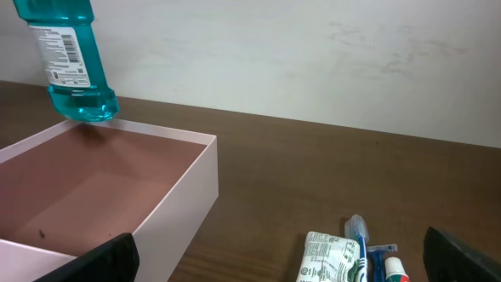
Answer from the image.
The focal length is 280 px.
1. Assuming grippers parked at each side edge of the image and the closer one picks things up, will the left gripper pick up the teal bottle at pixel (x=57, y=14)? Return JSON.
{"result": "yes"}
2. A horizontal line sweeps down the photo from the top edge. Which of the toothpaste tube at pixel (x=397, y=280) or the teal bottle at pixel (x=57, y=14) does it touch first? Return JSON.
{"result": "the teal bottle"}
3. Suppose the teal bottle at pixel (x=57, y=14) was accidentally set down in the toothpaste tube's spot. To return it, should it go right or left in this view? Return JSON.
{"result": "left"}
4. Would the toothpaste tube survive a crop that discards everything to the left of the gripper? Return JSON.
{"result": "yes"}
